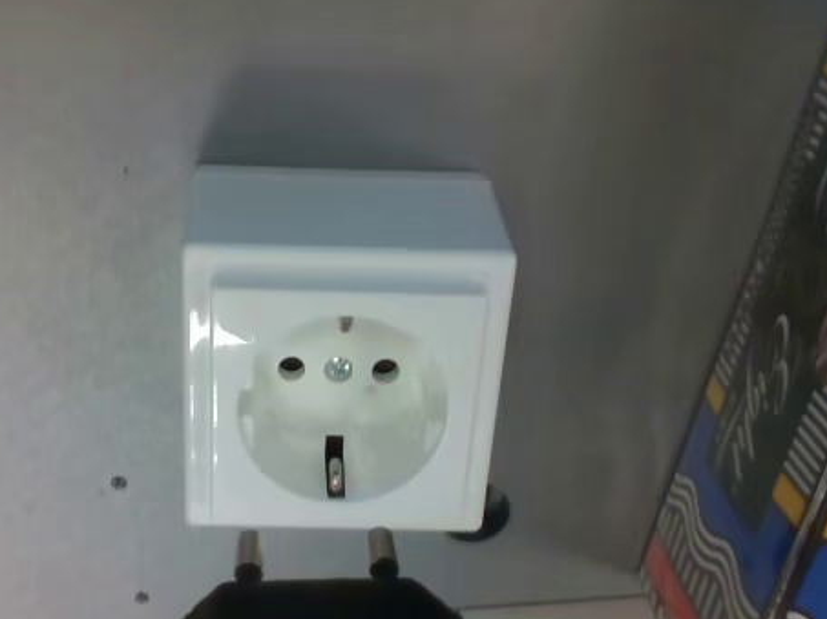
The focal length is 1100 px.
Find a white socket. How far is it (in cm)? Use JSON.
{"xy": [349, 293], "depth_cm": 19.7}
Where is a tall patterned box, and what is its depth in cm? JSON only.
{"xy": [758, 563], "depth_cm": 22.4}
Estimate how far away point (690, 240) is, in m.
0.246
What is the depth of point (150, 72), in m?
0.228
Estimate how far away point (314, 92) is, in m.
0.230
